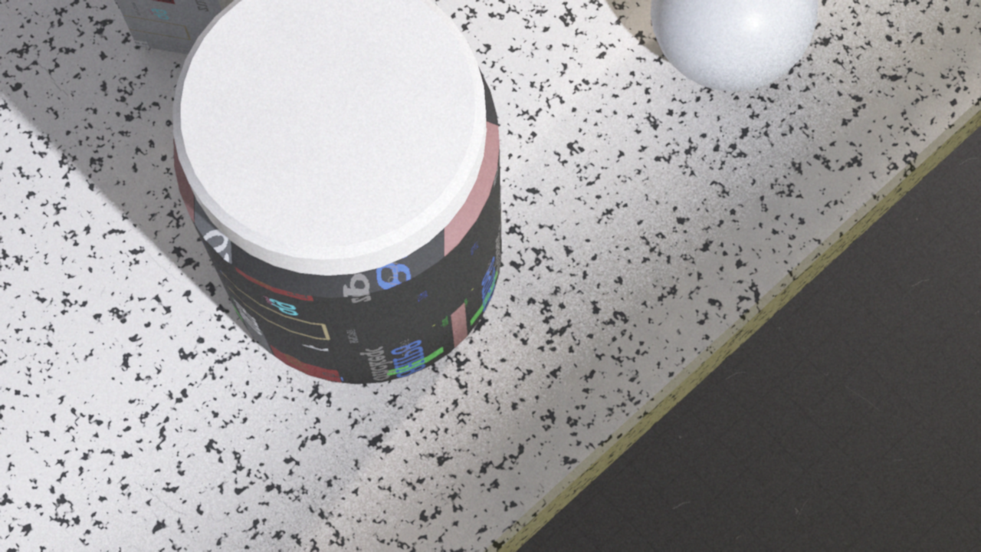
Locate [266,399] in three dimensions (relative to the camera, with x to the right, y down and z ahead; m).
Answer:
(-0.057, 0.031, 0.502)

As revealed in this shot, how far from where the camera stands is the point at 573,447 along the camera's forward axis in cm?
49.7

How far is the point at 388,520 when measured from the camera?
1.616 feet

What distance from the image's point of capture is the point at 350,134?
414 mm

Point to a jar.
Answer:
[343, 180]

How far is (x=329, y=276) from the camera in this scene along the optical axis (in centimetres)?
42.2

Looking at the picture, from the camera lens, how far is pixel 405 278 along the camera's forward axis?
0.42 meters

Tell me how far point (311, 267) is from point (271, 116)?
0.107 feet

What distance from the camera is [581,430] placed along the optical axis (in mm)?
499

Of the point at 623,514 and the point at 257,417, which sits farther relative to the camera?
the point at 623,514

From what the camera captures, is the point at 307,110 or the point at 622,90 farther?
the point at 622,90

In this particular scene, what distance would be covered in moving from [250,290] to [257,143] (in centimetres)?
4.0

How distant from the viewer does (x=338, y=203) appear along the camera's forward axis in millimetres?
409

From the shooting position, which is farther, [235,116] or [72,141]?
[72,141]

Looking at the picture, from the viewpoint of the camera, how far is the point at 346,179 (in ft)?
1.35

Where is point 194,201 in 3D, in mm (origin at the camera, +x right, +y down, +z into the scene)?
(-64, -16, 429)

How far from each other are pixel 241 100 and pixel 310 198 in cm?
2.7

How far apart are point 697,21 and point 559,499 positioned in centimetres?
12.5
